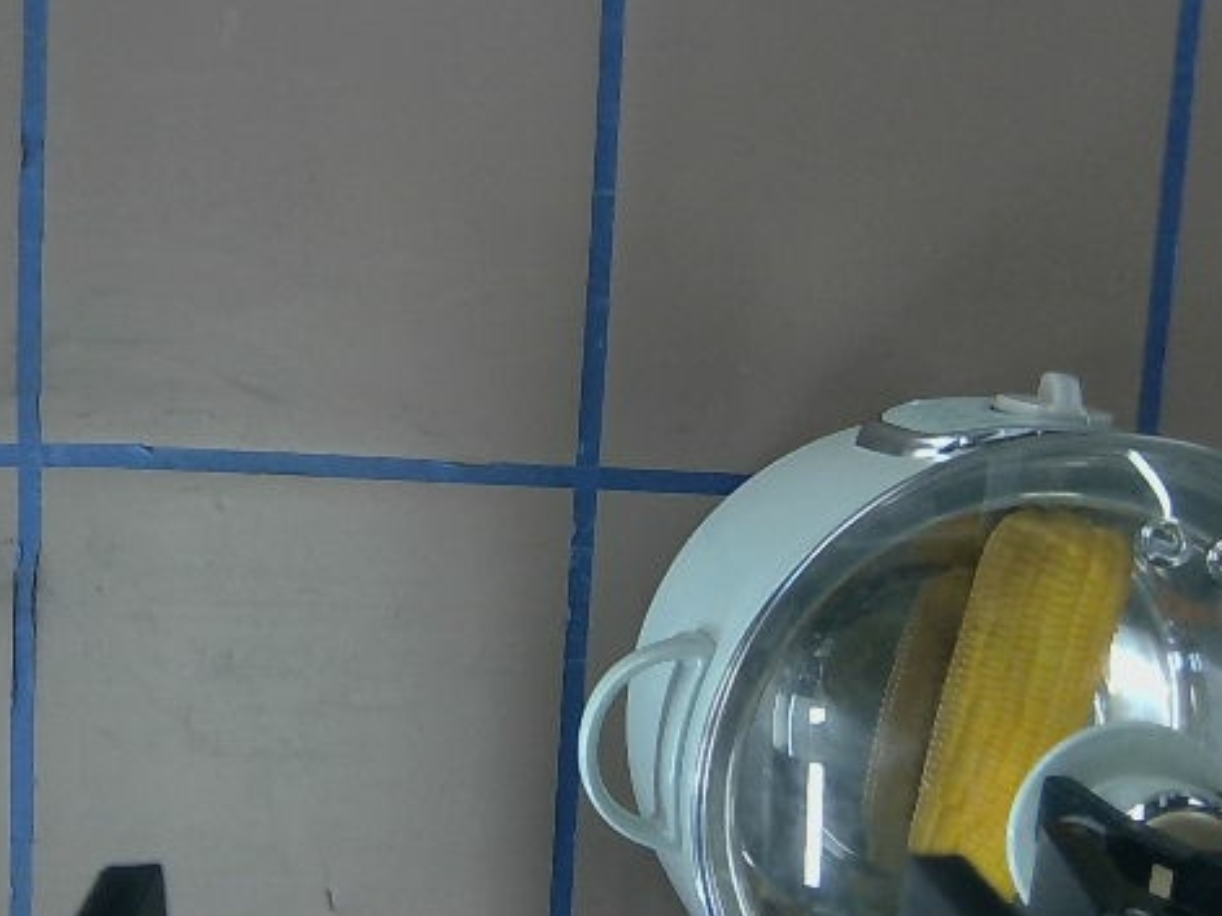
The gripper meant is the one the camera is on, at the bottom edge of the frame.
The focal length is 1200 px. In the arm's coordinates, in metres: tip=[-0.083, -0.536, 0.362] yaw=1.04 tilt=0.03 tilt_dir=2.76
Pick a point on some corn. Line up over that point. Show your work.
Corn: pixel (1054, 574)
Going straight down, the gripper lands at: (463, 524)
Error right in the image ≈ 0.209 m
Error up in the image ≈ -0.007 m
Image right, in the arm's axes = (cos(yaw), sin(yaw)) = (cos(1.04), sin(1.04)) = (0.506, 0.862)
Image up, in the arm's axes = (-sin(yaw), cos(yaw)) = (-0.862, 0.506)
Move = error right × image right + error up × image up = 0.209 × (0.506, 0.862) + (-0.007) × (-0.862, 0.506) = (0.112, 0.177) m
Target = tip + move = (-0.083, -0.536) + (0.112, 0.177) = (0.029, -0.359) m
Distance to move = √(0.112² + 0.177²) = 0.209 m
Lined up to begin with (within 0.02 m)? 0.209 ≥ 0.02, so no
